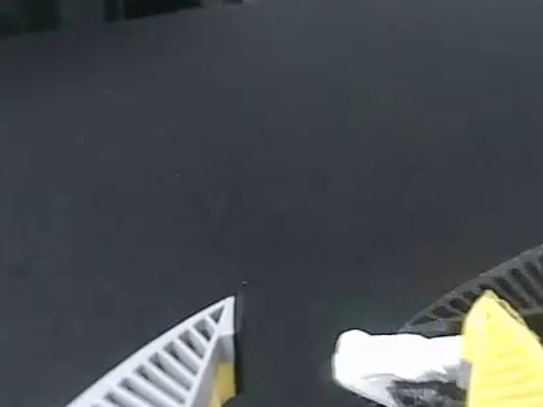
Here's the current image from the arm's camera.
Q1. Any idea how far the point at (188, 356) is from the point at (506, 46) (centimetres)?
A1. 37.7

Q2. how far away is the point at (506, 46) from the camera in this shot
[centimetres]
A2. 41.0

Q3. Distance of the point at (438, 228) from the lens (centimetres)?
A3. 31.4

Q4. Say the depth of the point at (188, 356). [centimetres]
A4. 10.3

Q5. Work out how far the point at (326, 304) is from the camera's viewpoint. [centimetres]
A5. 28.7

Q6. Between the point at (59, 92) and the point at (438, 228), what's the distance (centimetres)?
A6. 25.0

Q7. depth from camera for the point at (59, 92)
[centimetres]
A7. 39.0

